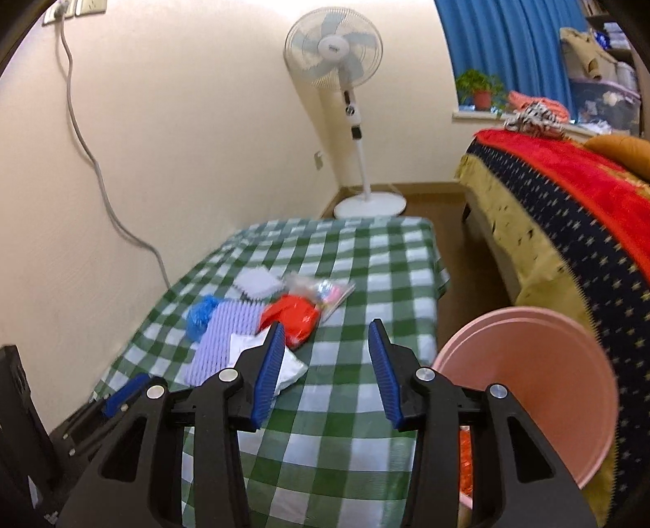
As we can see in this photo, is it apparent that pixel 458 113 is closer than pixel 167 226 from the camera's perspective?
No

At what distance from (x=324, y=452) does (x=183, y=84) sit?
0.725 m

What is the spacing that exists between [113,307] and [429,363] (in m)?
0.488

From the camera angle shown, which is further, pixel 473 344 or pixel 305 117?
pixel 305 117

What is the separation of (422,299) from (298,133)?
982mm

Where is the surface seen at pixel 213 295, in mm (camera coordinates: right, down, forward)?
(-197, 54, 415)

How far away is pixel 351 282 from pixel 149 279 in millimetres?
381

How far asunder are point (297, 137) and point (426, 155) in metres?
0.766

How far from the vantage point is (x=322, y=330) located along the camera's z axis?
30.2 centimetres

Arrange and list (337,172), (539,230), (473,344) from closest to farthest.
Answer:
(473,344) → (539,230) → (337,172)

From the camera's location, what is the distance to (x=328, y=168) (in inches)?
53.72

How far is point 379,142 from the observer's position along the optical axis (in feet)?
4.317

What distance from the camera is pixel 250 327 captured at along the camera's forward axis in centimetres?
31.5

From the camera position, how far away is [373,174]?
4.746 ft

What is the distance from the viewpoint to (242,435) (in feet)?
0.662

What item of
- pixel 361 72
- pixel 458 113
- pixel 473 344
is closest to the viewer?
pixel 473 344

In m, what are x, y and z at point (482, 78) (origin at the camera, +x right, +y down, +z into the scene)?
(0.988, -1.172, 1.032)

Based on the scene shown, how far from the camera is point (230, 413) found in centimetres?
6.3

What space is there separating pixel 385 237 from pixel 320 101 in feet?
3.995

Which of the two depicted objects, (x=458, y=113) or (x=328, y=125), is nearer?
(x=458, y=113)

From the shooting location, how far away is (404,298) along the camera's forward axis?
1.009 feet

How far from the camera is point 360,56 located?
0.839 m

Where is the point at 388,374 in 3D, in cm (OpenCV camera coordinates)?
(2.2, 3.9, 8.1)
